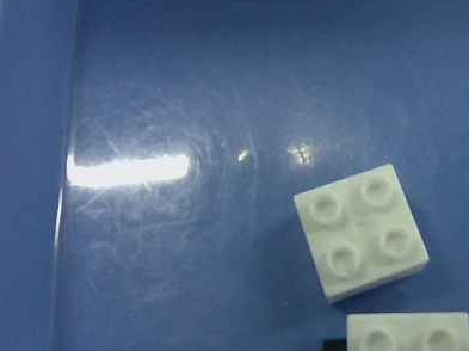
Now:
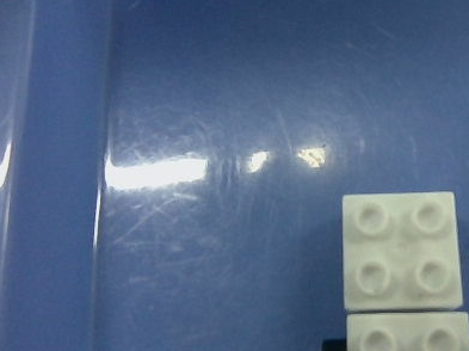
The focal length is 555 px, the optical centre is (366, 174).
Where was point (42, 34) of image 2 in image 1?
[9, 12]
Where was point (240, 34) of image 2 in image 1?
[202, 16]
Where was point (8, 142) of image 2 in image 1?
out of view
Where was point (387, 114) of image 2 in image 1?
[340, 92]
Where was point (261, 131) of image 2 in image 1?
[220, 108]
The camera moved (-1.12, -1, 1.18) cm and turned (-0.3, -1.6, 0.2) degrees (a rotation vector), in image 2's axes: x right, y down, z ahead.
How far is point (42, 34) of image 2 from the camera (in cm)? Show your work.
Match in image 1: (9, 12)
Lens distortion: small
With the camera's turn undone = (9, 12) rotated by (0.3, 1.6, -0.2) degrees = (29, 13)
Disparity in y = 13 - 34 = -21 px
Pixels from centre = 13 - 174 = -161 px
Depth = (focal length · move down - pixels from centre · move ahead) / disparity = (555 · (-1) - (-161) · 1.18) / (-21) = (-555 - (-189.98)) / (-21) = -365.02 / (-21) = 17.4 cm
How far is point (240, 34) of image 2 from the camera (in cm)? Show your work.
Match in image 1: (202, 16)
Lens distortion: small
With the camera's turn undone = (202, 16) rotated by (0.3, 1.6, -0.2) degrees = (218, 15)
Disparity in x = 218 - 240 = -22 px
Pixels from centre = 218 - 366 = -148 px
Depth = (focal length · move right - pixels from centre · move ahead) / disparity = (555 · (-1.12) - (-148) · 1.18) / (-22) = (-621.6 - (-174.64)) / (-22) = -446.96 / (-22) = 20.3 cm
